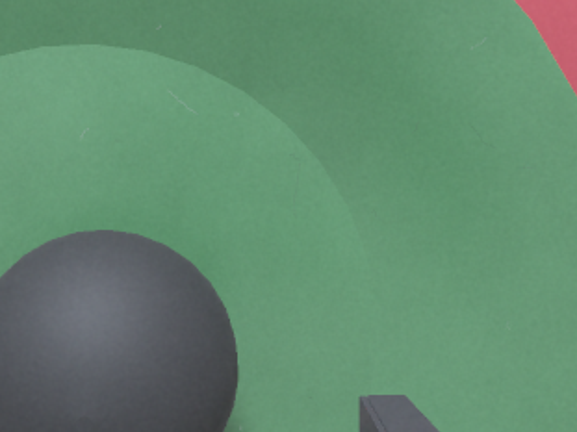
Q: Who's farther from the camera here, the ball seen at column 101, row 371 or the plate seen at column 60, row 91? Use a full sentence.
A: As for the ball seen at column 101, row 371 and the plate seen at column 60, row 91, the farther away is the plate.
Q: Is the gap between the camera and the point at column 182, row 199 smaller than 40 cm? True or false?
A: true
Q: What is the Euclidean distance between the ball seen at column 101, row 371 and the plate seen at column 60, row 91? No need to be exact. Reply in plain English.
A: Straight-line distance, the ball seen at column 101, row 371 to the plate seen at column 60, row 91: 7 cm.
